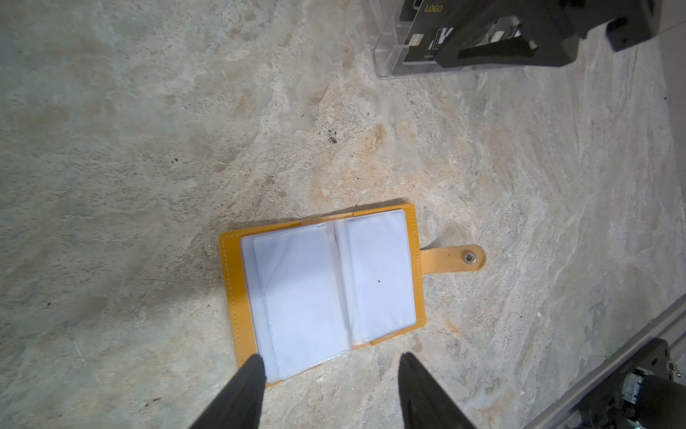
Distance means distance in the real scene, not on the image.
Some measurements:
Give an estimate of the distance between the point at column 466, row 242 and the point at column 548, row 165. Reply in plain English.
The distance from the point at column 466, row 242 to the point at column 548, row 165 is 154 mm.
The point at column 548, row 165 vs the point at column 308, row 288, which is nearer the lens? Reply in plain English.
Between the point at column 548, row 165 and the point at column 308, row 288, the one more in the foreground is the point at column 308, row 288.
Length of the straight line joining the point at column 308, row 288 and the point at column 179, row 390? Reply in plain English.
The real-world distance between the point at column 308, row 288 and the point at column 179, row 390 is approximately 99 mm.
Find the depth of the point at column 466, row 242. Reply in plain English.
The point at column 466, row 242 appears at a camera distance of 235 mm.
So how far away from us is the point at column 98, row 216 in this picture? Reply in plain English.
The point at column 98, row 216 appears at a camera distance of 140 mm.
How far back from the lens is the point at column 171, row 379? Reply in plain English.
From the lens, the point at column 171, row 379 is about 150 mm away.
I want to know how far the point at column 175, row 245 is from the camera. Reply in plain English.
The point at column 175, row 245 is at a depth of 153 mm.
